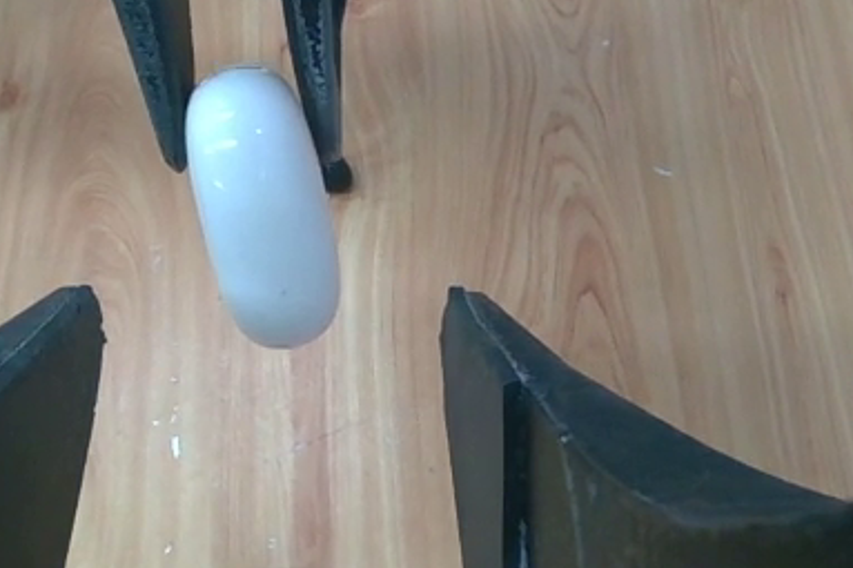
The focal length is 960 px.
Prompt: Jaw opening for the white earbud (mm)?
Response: about 22mm

